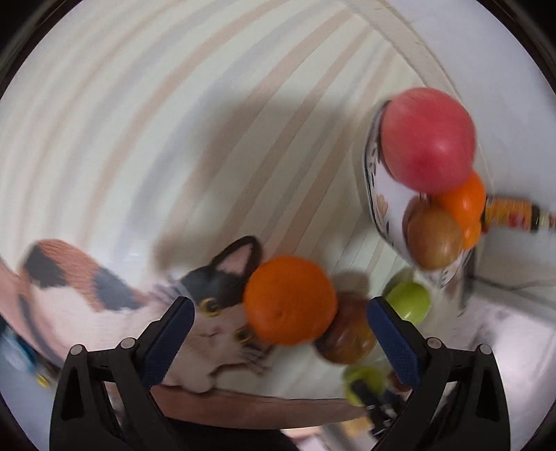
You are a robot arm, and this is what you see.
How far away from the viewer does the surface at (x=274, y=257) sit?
around 149 millimetres
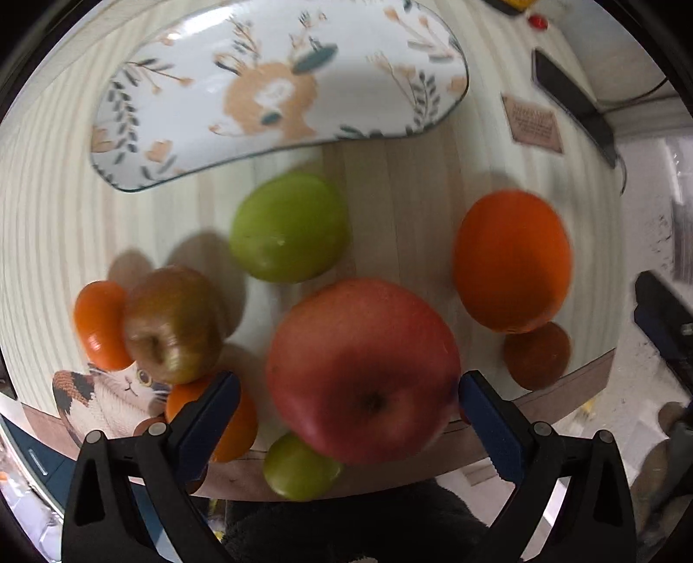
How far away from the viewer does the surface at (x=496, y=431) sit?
around 71 millimetres
